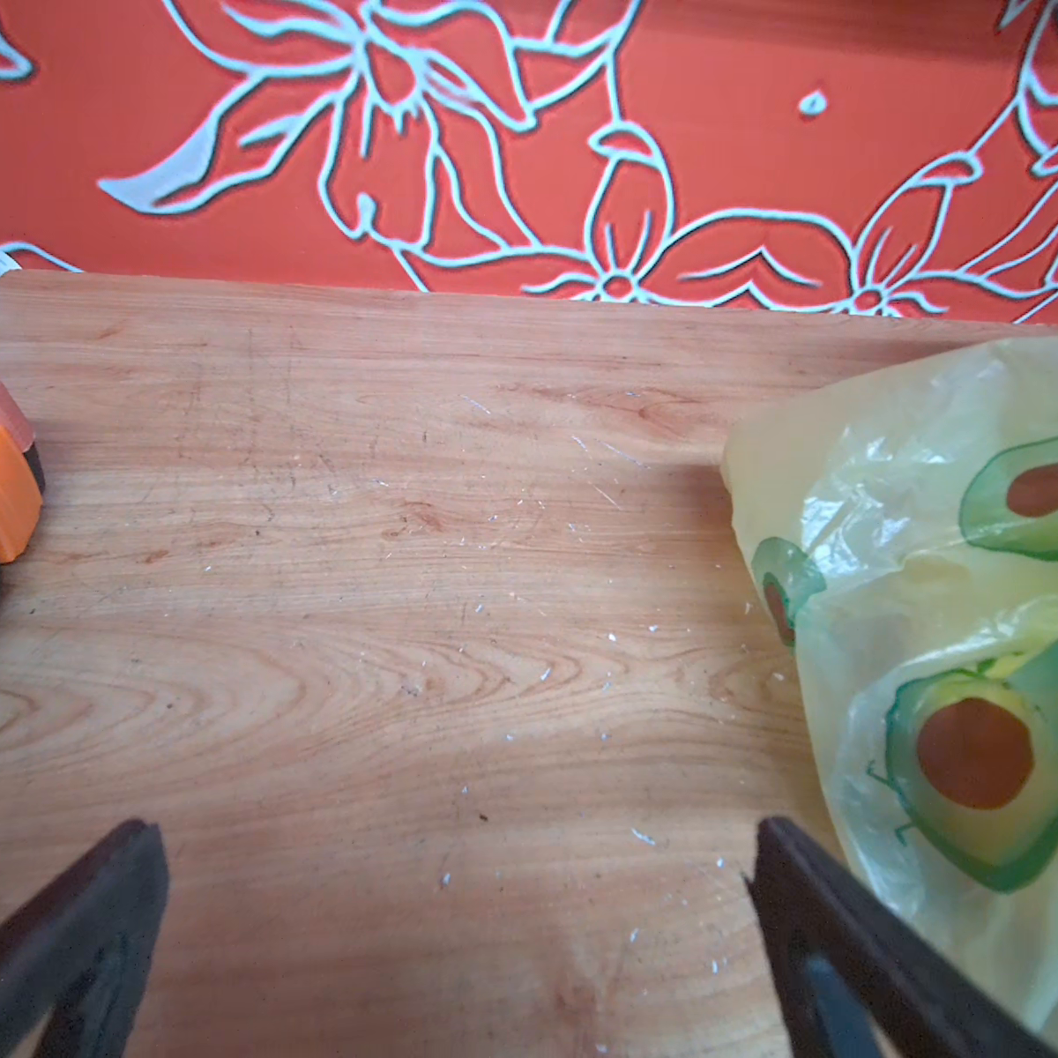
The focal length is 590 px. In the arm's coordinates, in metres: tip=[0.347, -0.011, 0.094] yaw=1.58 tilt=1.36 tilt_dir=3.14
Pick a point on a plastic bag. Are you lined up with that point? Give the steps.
Plastic bag: at (1017, 516)
Going straight down, the gripper lands at: (439, 1003)
Error right in the image ≈ 0.151 m
Error up in the image ≈ 0.083 m
Image right, in the arm's axes = (cos(yaw), sin(yaw)) = (cos(1.58), sin(1.58)) = (-0.009, 1.000)
Image up, in the arm's axes = (-sin(yaw), cos(yaw)) = (-1.000, -0.009)
Move = error right × image right + error up × image up = 0.151 × (-0.009, 1.000) + 0.083 × (-1.000, -0.009) = (-0.084, 0.150) m
New position = tip + move = (0.347, -0.011) + (-0.084, 0.150) = (0.263, 0.139) m
Length of the move = √((-0.084)² + 0.150²) = 0.172 m
Lined up (within 0.02 m)? 0.172 ≥ 0.02, so no
